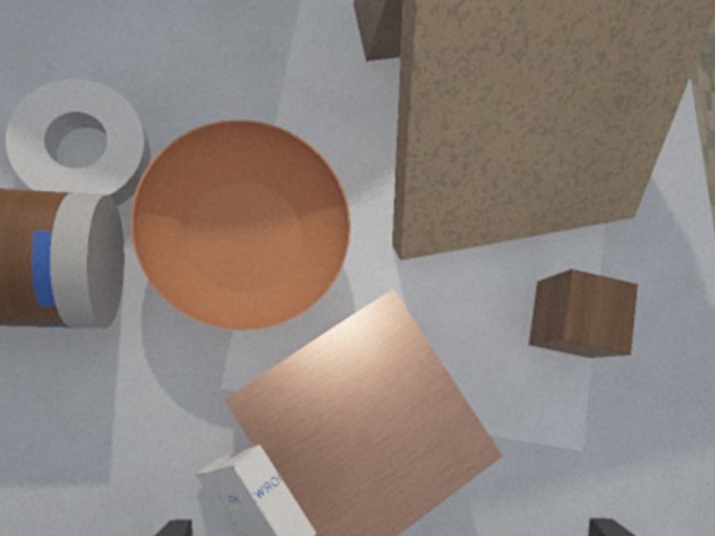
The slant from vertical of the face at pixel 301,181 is 46 degrees.
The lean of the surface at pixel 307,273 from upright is 49 degrees.
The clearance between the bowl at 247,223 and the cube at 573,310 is 12.2 cm.
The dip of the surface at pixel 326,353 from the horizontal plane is 0 degrees.
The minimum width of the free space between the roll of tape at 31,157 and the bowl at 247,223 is 1.4 cm.
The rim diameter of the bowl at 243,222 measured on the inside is 11.0 cm.
